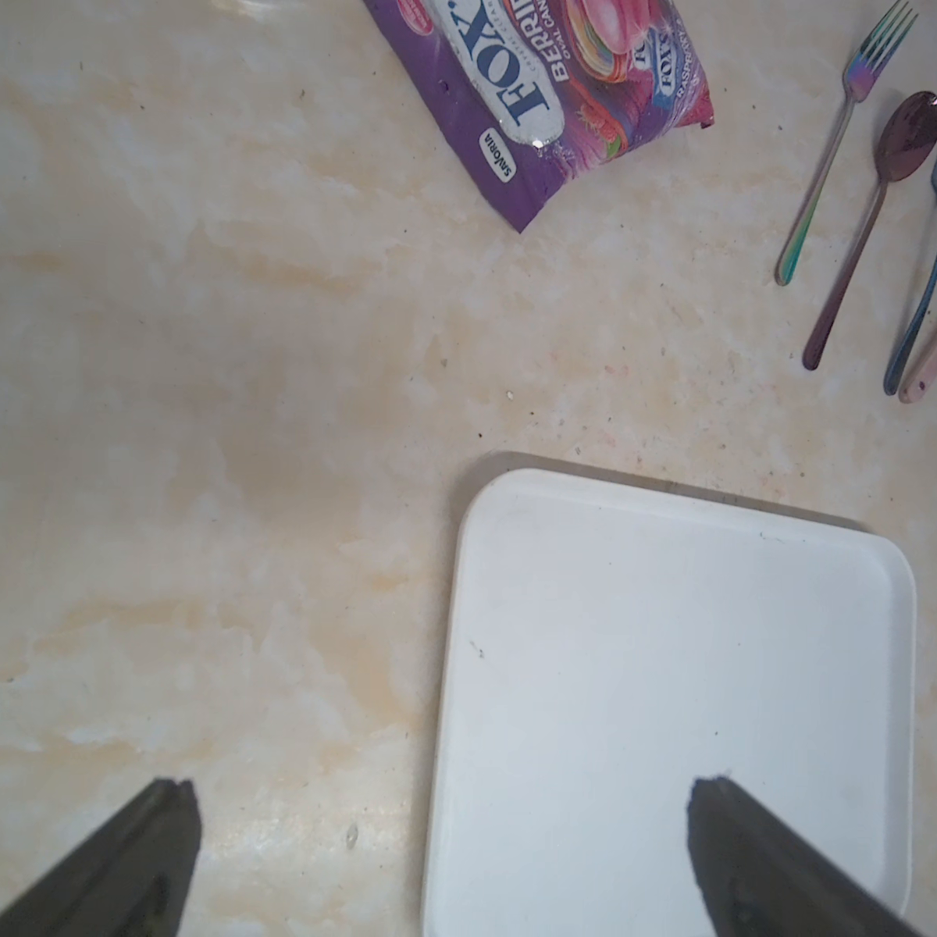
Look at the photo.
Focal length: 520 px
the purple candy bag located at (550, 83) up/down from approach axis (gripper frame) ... 13.4 cm up
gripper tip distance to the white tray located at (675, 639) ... 22.6 cm
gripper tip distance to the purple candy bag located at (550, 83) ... 27.1 cm
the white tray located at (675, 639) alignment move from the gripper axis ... 13.5 cm right; 10.4 cm down
